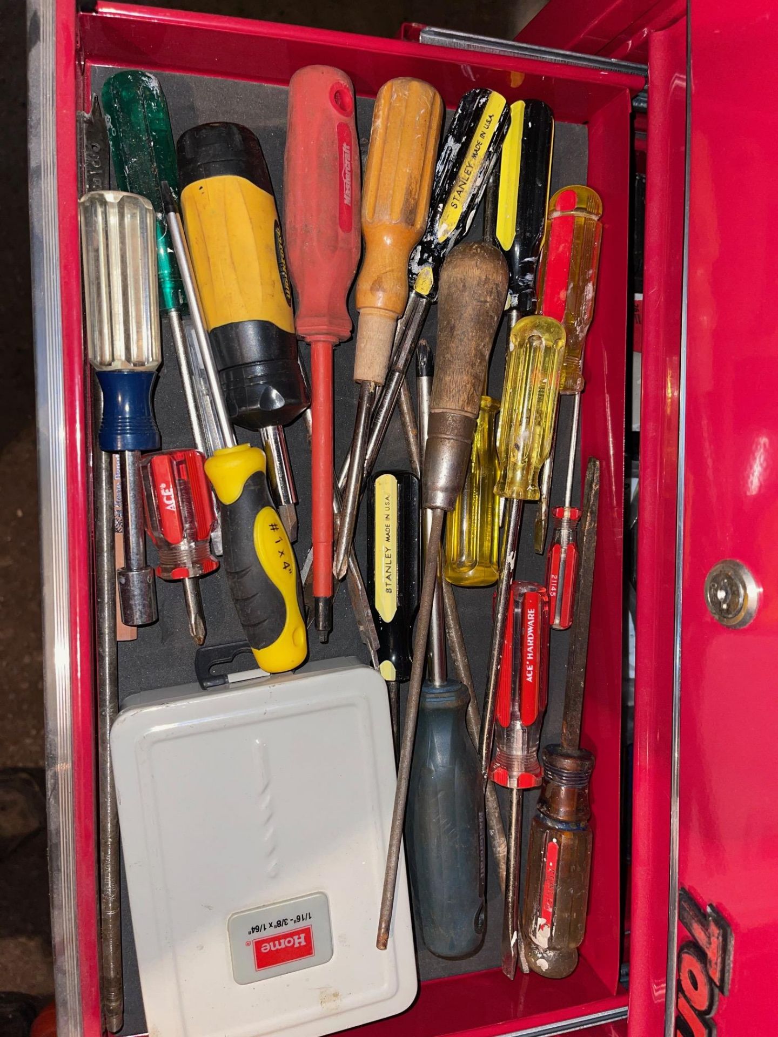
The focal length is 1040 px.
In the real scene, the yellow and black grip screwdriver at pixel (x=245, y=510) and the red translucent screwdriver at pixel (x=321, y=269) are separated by 9.7 cm, point to point.
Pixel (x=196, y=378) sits 41.1 cm from the camera.
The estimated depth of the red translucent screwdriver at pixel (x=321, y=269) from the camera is 39.7 cm.
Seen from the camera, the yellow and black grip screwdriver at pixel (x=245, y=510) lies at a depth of 38.7 cm.
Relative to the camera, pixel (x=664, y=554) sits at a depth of 40.2 cm.
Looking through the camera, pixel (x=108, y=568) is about 39.6 cm away.
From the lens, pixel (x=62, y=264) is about 35.9 cm away.
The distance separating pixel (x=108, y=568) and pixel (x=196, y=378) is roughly 8.2 cm.
